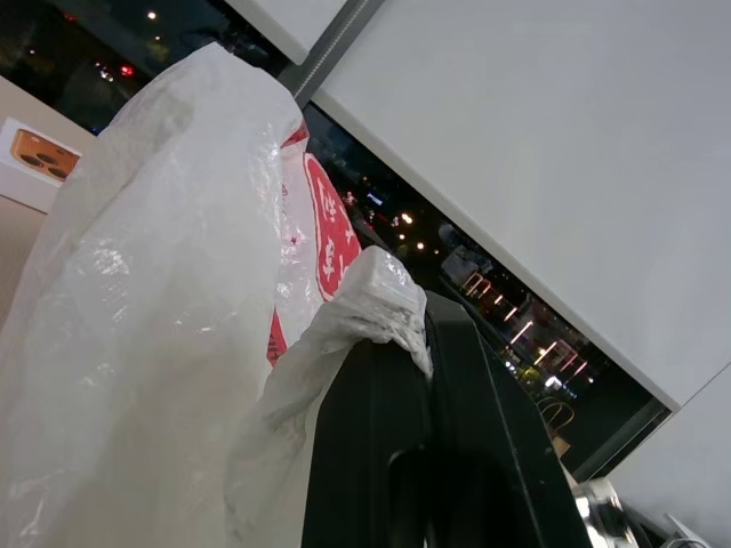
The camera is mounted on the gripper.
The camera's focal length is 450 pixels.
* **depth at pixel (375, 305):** 2.8 inches
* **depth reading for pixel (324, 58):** 32.7 inches
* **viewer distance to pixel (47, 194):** 13.8 inches
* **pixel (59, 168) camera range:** 14.8 inches
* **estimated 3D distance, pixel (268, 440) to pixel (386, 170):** 36.9 inches
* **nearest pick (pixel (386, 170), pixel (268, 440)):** pixel (268, 440)
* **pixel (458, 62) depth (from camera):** 34.1 inches
